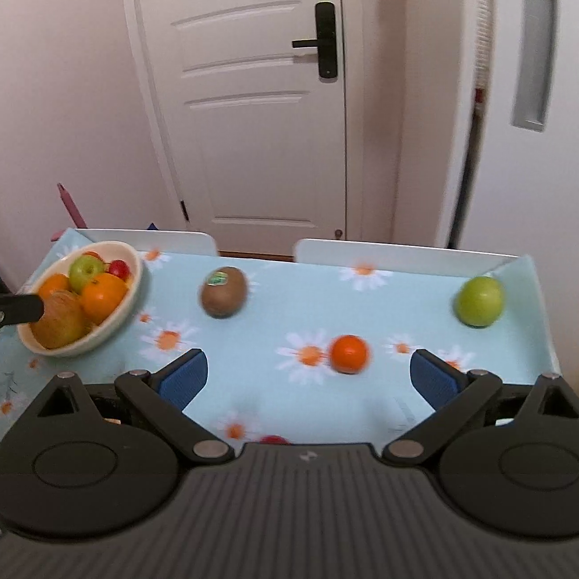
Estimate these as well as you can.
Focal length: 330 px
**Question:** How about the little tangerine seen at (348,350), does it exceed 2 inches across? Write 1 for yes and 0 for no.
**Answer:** 0

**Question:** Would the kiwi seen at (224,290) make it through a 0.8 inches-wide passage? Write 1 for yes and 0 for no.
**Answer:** 0

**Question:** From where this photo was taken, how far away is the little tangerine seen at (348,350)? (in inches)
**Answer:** 11.1 inches.

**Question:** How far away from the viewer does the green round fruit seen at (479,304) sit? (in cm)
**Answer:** 30.2 centimetres.

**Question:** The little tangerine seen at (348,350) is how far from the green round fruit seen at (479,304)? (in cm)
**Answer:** 14.4 centimetres.

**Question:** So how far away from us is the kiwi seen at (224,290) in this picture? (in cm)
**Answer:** 34.0 centimetres.

